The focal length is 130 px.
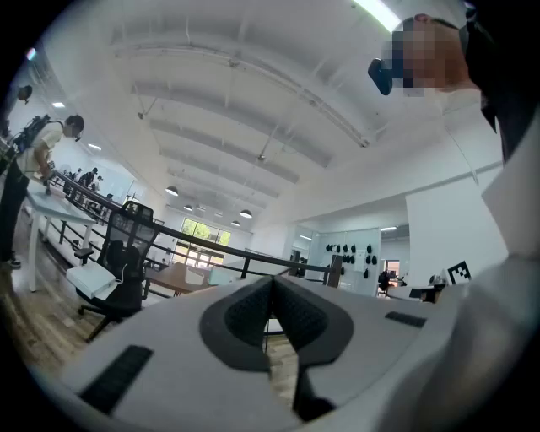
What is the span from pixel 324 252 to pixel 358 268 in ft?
5.267

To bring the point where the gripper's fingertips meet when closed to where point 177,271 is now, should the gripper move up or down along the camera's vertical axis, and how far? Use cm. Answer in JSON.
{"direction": "down", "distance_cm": 41.4}

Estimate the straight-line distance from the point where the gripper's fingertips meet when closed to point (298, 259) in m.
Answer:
3.641

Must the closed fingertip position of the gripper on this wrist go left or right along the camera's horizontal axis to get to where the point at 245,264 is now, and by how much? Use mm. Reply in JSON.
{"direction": "left", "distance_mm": 335}

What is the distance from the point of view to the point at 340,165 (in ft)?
9.561

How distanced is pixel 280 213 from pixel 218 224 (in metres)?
3.948

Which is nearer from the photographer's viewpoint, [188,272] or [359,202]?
[188,272]

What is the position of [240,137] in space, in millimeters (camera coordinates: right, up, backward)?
(-878, 2215, -3316)

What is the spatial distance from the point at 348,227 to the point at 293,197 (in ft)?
7.407

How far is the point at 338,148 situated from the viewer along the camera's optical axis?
272.5 centimetres

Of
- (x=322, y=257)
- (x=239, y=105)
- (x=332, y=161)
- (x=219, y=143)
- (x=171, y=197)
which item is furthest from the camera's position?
(x=171, y=197)

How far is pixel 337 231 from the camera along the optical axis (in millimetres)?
4690

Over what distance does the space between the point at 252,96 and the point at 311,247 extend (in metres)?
5.397

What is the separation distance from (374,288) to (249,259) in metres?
3.697

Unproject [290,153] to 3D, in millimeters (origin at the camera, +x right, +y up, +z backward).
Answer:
(564, 1750, -3464)

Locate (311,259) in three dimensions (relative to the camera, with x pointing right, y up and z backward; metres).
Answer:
(1.724, -1.930, -5.108)

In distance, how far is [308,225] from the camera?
5.196 meters

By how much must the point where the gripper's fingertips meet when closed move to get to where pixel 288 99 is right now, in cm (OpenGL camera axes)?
(31.9, 228.2, -184.1)

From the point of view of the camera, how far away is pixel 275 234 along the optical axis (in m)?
5.516

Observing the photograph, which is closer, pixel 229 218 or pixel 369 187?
pixel 369 187

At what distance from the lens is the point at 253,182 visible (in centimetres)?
555.5

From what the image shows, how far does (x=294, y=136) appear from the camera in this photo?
2.816 meters

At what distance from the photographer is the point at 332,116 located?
1.834 metres

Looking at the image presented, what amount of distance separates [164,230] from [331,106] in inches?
120.46

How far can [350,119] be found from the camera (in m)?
1.771

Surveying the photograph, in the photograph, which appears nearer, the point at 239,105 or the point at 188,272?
the point at 188,272

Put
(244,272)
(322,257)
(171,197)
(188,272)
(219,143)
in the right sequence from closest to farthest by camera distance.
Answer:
(188,272) → (244,272) → (219,143) → (322,257) → (171,197)
